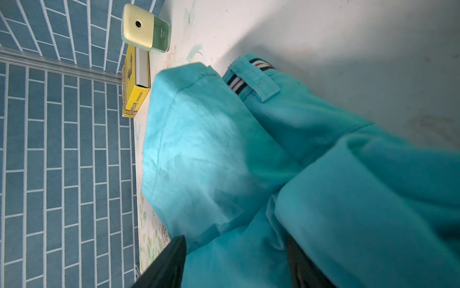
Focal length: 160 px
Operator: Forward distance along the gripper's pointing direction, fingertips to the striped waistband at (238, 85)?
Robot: Roughly 0.065 m.
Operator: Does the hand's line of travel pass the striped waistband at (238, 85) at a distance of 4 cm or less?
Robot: No.
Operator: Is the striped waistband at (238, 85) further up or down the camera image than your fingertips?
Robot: Up.
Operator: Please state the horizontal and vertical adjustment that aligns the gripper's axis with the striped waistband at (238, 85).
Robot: Right: 0.005 m, up: 0.073 m.
